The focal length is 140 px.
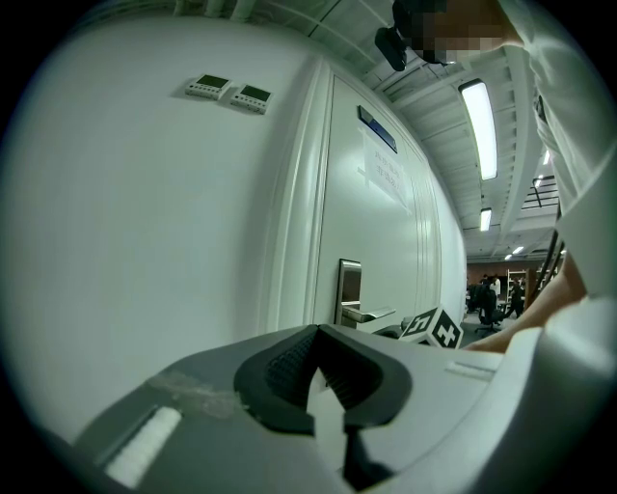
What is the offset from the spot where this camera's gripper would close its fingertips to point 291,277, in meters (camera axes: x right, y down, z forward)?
(-0.041, -0.003, 0.140)

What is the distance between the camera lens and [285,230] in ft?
0.77

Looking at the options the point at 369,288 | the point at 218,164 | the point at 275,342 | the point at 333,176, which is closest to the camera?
the point at 275,342

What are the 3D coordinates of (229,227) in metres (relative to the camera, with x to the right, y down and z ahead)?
(-0.125, -0.033, 0.207)

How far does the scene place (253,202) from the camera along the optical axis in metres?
0.23

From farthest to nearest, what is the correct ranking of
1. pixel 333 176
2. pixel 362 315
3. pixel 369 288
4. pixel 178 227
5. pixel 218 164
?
pixel 369 288 → pixel 333 176 → pixel 362 315 → pixel 218 164 → pixel 178 227

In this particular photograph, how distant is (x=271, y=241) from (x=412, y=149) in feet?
3.64

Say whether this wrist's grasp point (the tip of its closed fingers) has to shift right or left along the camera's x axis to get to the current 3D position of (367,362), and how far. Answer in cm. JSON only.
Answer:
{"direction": "right", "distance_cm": 1.9}

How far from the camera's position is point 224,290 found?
0.642 ft

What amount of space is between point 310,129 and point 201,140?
0.24 m

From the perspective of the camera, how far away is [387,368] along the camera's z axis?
0.05m

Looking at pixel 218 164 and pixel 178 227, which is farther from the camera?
pixel 218 164

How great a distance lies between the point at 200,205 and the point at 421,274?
2.755 ft

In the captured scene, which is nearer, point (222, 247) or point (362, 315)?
point (222, 247)

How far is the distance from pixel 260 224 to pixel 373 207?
345 mm

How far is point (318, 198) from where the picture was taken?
30.6cm

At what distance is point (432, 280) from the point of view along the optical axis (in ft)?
2.27

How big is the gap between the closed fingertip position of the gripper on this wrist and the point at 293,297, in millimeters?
150

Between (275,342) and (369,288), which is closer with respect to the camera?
(275,342)

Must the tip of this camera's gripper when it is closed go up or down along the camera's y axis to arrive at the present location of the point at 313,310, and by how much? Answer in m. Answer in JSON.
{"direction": "down", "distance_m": 0.073}

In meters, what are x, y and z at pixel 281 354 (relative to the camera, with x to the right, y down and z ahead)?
(-0.015, 0.054, 0.064)

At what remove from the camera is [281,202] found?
0.24 m

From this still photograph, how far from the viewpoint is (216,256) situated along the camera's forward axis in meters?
0.19

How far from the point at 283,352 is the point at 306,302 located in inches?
8.41

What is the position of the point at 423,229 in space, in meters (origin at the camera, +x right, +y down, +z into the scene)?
(0.595, -0.104, 0.652)

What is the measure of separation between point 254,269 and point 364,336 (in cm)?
19.1

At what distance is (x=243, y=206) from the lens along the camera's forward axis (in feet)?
0.72
